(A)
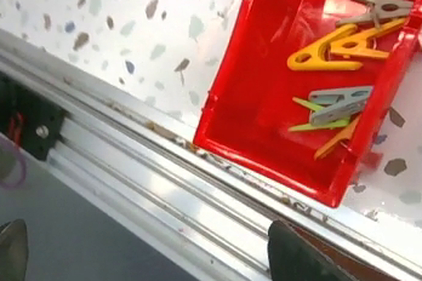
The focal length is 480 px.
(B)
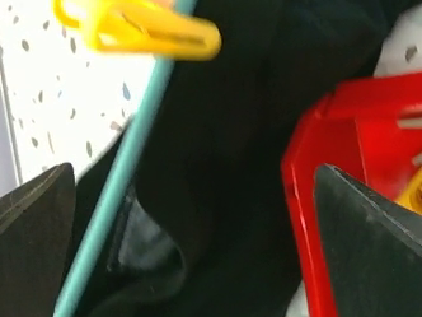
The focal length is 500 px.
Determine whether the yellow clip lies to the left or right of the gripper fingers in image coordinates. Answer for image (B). left
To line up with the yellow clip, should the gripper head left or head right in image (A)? right
